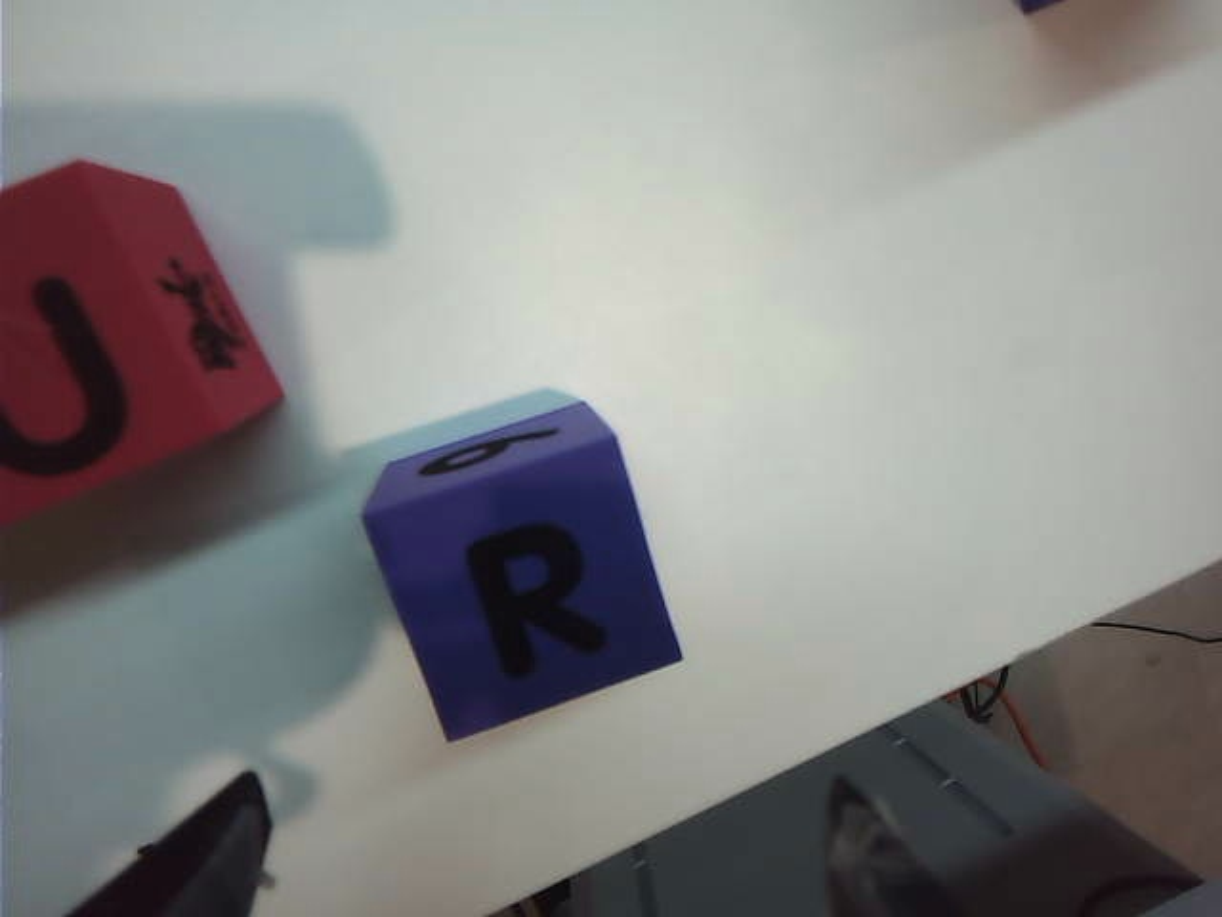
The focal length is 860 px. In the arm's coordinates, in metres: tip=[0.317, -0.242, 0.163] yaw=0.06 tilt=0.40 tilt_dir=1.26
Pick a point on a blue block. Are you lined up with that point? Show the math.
Blue block: pixel (506, 535)
Spot straight below the gripper: (521, 601)
Offset right in the image ≈ -0.003 m
Offset up in the image ≈ 0.013 m
Image right, in the arm's axes = (cos(yaw), sin(yaw)) = (cos(0.06), sin(0.06)) = (0.998, 0.060)
Image up, in the arm's axes = (-sin(yaw), cos(yaw)) = (-0.060, 0.998)
Move = offset right × image right + offset up × image up = -0.003 × (0.998, 0.060) + 0.013 × (-0.060, 0.998) = (-0.004, 0.013) m
Target = tip + move = (0.317, -0.242) + (-0.004, 0.013) = (0.313, -0.229) m
Distance to move = √((-0.004)² + 0.013²) = 0.014 m
Lined up (within 0.02 m)? 0.014 < 0.02, so yes
